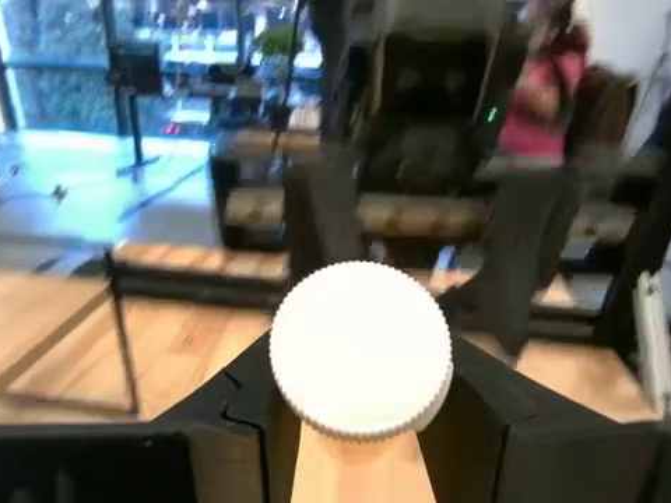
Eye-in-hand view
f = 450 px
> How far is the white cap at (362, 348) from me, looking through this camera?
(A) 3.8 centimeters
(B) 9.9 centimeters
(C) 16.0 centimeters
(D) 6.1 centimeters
(D)
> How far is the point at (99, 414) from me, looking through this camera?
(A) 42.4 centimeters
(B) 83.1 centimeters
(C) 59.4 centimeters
(A)
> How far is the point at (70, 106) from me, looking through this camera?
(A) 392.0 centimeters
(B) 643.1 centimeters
(A)
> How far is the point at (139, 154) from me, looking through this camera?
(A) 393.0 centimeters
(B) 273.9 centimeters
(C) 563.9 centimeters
(A)
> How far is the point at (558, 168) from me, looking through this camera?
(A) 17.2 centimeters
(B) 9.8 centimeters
(A)
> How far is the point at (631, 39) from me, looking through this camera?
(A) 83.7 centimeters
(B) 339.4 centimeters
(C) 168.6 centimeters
(B)
